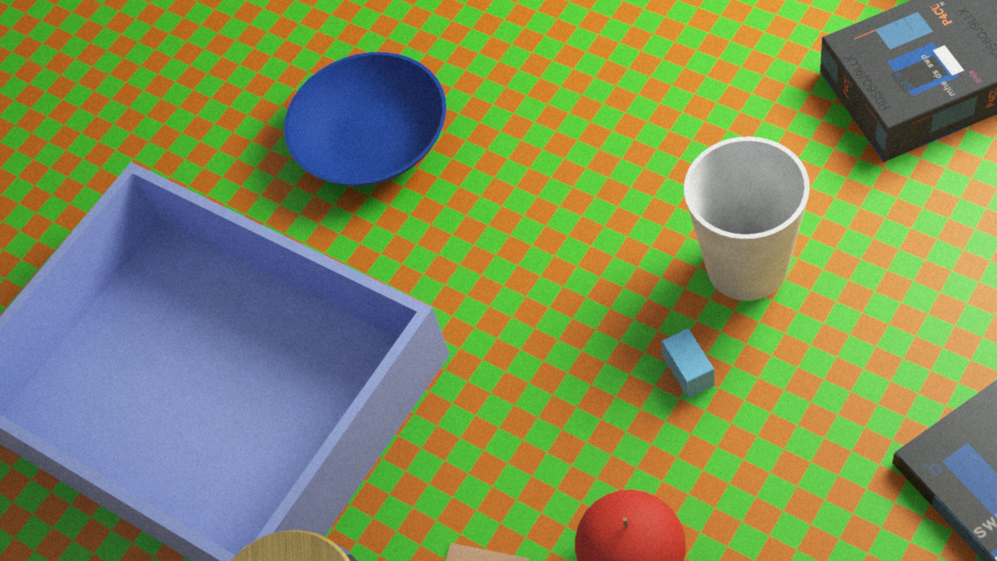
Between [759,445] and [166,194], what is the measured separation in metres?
0.448

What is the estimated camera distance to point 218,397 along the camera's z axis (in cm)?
101.7

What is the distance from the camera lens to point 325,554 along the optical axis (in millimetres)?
792

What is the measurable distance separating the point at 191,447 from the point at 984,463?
1.684 feet

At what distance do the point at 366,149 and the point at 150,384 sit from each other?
0.237m

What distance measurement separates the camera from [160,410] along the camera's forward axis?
40.09 inches

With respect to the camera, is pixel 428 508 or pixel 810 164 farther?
pixel 810 164

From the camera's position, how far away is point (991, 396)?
0.919 m

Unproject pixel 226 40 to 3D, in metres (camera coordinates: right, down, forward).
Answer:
(-0.220, -0.194, 1.194)

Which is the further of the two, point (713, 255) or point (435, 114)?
point (435, 114)

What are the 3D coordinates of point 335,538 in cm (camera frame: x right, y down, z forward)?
(-10.5, 16.7, 95.2)

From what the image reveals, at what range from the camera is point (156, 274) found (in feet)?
3.540

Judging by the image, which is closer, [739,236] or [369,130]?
[739,236]

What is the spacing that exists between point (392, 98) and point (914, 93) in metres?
0.385

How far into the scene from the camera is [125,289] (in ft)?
3.531

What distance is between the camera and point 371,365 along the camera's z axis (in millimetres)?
1012

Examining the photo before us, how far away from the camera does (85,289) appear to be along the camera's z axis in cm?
105.9
